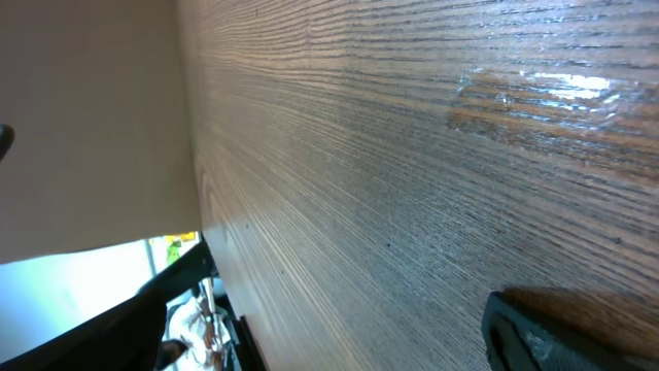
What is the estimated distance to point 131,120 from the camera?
696 mm

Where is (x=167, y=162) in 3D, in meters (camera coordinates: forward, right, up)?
(0.752, -0.359, 0.050)

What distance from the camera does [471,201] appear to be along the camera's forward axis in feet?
0.320

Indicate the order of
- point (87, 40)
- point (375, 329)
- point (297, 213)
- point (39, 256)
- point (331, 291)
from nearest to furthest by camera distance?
1. point (375, 329)
2. point (331, 291)
3. point (297, 213)
4. point (87, 40)
5. point (39, 256)

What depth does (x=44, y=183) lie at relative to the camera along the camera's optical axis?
0.657 metres

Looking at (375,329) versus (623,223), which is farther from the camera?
(375,329)

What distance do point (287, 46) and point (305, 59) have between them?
0.025 metres

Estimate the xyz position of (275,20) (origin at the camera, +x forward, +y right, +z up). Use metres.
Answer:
(0.205, -0.031, 0.101)

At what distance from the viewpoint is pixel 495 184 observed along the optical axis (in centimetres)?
8.9

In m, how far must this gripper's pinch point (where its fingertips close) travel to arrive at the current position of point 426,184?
0.052

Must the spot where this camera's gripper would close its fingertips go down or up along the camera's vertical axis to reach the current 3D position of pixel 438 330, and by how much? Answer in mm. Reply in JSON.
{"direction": "down", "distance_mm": 17}

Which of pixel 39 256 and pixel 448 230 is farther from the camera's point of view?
pixel 39 256

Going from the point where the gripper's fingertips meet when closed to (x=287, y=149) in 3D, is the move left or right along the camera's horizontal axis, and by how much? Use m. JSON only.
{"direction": "left", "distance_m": 0.025}

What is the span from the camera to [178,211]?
31.20 inches

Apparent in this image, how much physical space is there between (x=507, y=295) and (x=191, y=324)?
2775 millimetres

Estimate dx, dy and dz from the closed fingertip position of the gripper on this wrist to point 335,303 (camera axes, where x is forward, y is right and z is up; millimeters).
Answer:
(99, 5, -34)

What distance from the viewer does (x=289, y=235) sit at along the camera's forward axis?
0.246 metres

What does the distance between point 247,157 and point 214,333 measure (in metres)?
2.430

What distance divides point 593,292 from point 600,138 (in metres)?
0.033

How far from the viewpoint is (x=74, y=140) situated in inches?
26.03

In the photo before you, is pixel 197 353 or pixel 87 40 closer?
pixel 87 40

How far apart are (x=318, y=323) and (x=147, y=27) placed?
2.291ft

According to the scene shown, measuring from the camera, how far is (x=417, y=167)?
11.5 cm

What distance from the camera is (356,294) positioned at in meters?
0.169

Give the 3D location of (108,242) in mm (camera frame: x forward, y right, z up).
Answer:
(741, -487, -130)

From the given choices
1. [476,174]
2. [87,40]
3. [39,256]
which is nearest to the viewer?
[476,174]

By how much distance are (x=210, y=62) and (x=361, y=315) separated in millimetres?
357
